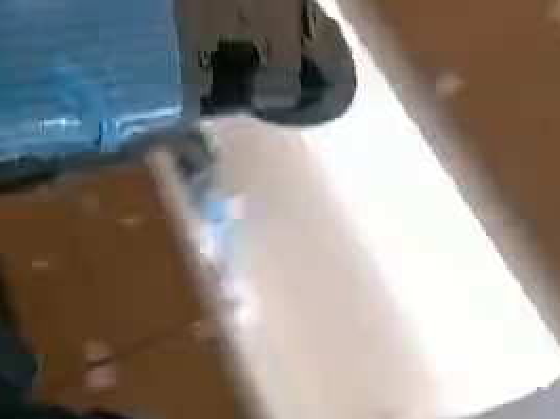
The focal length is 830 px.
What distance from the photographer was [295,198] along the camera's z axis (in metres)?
2.433

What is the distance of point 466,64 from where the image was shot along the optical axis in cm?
229.6

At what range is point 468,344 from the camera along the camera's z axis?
208.7 cm

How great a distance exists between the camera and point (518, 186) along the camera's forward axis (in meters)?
2.053

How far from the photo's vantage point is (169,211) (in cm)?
207.6

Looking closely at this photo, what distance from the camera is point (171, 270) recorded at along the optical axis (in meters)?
1.975

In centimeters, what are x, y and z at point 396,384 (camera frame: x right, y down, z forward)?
(29.1, 44.1, 208.2)

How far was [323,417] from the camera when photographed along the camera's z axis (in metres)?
2.060

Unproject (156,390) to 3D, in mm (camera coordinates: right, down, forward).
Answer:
(-274, 404, 1797)

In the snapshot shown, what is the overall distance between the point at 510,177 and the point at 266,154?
76.9 cm

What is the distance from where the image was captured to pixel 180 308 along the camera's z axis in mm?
1912

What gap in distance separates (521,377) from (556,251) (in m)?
0.318

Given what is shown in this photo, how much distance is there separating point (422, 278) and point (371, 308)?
15.2 cm

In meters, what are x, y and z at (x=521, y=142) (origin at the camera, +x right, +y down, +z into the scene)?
(0.586, -0.159, 2.118)

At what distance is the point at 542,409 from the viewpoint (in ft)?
3.130
